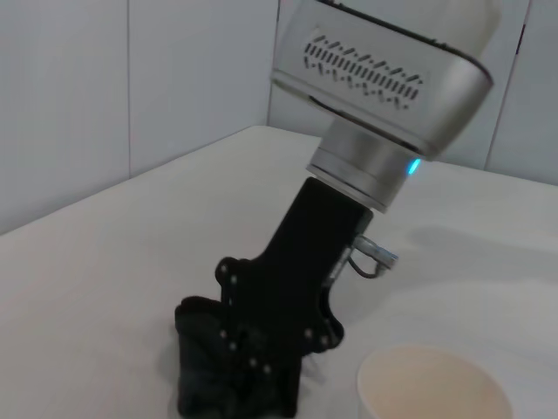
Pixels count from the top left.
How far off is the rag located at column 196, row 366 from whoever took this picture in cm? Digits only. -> 32.5
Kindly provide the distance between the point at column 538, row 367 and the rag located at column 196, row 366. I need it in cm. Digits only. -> 26.5
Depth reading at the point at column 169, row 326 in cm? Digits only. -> 40.8
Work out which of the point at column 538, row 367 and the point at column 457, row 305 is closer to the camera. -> point at column 538, row 367
